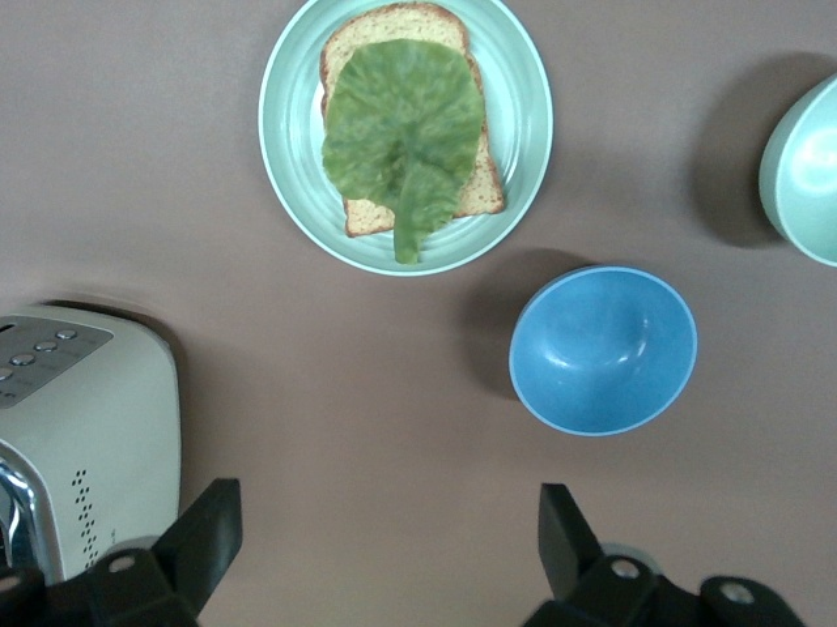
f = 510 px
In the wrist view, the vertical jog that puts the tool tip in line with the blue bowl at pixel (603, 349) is 1.6 cm up.
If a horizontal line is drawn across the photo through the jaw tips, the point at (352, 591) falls below it.
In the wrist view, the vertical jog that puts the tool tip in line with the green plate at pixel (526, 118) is 18.4 cm up.
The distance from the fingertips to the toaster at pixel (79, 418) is 24.8 cm.
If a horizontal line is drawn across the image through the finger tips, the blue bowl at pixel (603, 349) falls above it.
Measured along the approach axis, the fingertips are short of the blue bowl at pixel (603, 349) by 25.0 cm.
